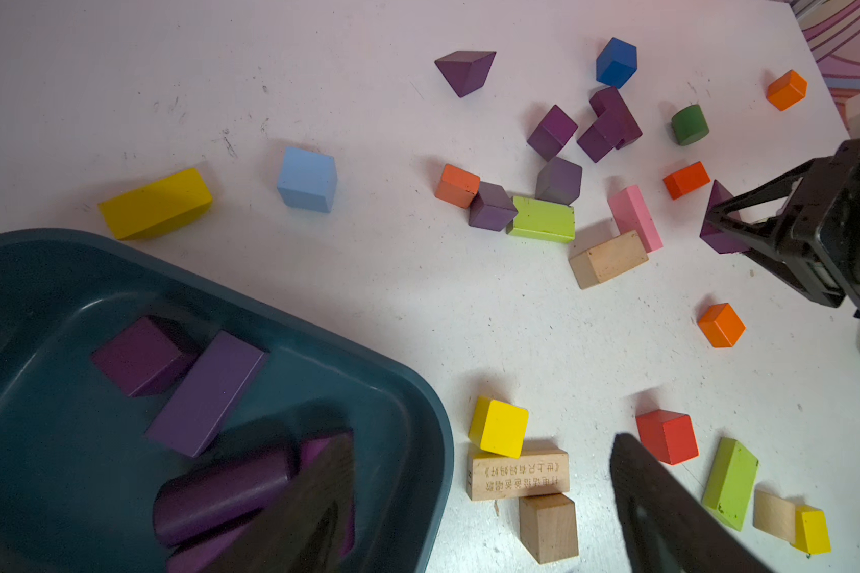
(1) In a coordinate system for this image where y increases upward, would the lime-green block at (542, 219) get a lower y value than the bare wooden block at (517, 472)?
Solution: No
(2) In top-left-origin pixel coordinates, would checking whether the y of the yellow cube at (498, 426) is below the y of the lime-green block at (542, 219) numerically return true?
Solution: No
